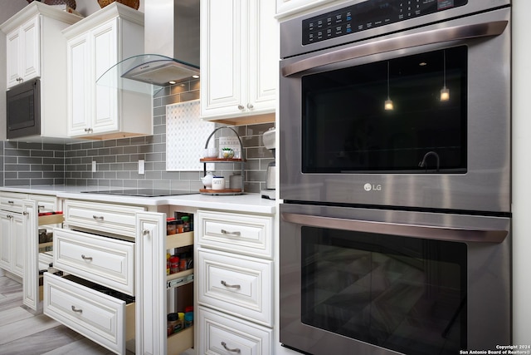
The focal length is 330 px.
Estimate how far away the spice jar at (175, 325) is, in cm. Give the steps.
Endpoints: (171, 312), (171, 334)
Physical size ≈ 10.7 cm
Apparent size = 334 − 312 = 22 px
Distance from the camera = focal length × physical size / apparent size = 330 × 10.7 / 22 = 160.5 cm
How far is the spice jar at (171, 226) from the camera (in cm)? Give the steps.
Endpoints: (171, 217), (171, 234)
Physical size ≈ 8.1 cm
Apparent size = 234 − 217 = 17 px
Distance from the camera = focal length × physical size / apparent size = 330 × 8.1 / 17 = 157.2 cm
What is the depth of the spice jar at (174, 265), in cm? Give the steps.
Endpoints: (174, 255), (175, 273)
Physical size ≈ 8.3 cm
Apparent size = √((175 − 174)² + (273 − 255)²) = 18 px
Distance from the camera = focal length × physical size / apparent size = 330 × 8.3 / 18 = 152.2 cm
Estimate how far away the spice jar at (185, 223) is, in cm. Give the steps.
Endpoints: (184, 215), (186, 231)
Physical size ≈ 8.1 cm
Apparent size = √((186 − 184)² + (231 − 215)²) = 16 px
Distance from the camera = focal length × physical size / apparent size = 330 × 8.1 / 16 = 167.1 cm
